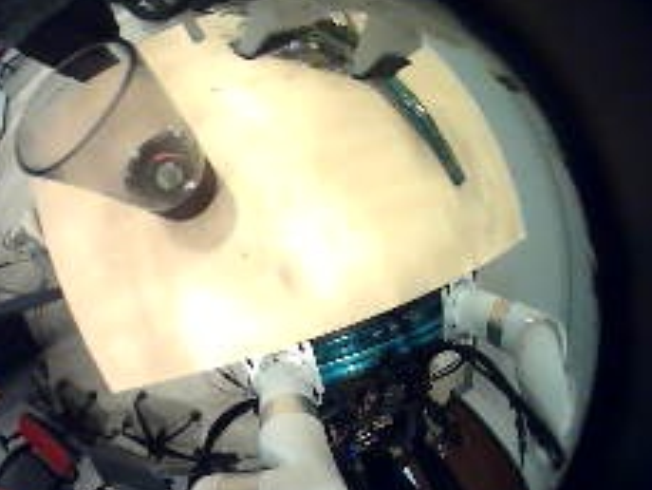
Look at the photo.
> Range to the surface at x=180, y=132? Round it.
16 centimetres.
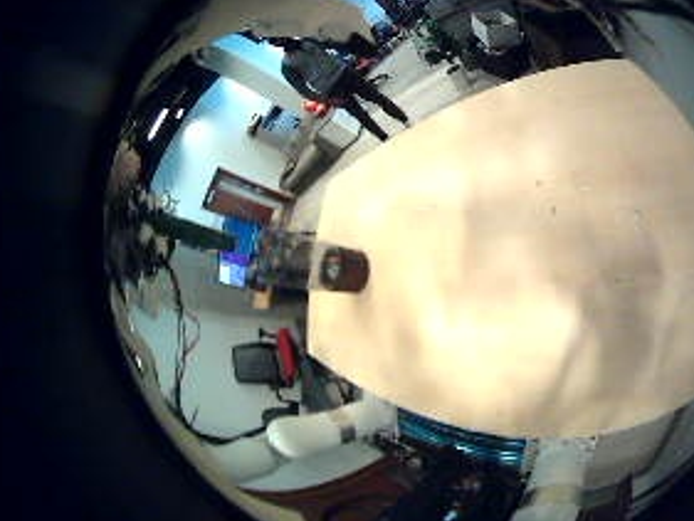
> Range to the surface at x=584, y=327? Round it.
10 centimetres.
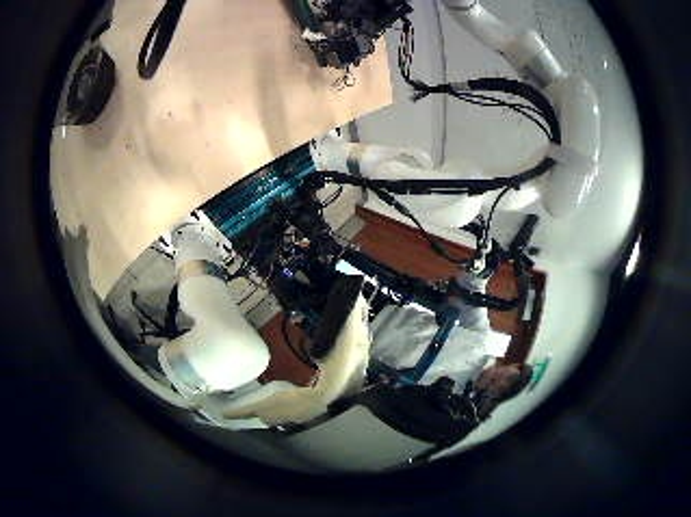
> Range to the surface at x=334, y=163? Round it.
39 centimetres.
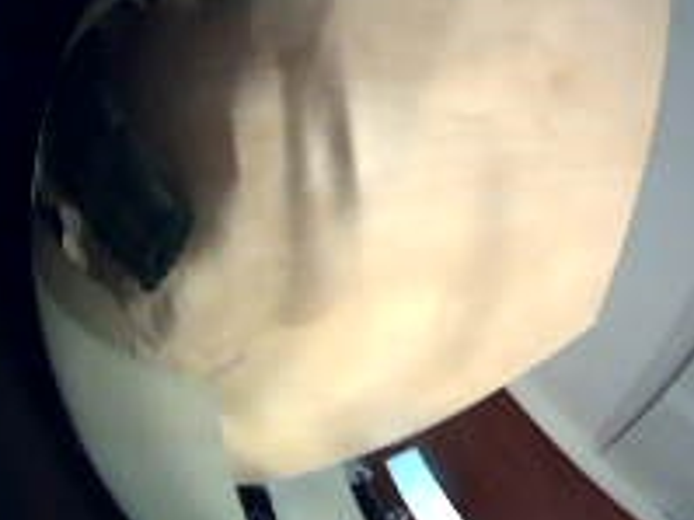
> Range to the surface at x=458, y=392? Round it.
19 centimetres.
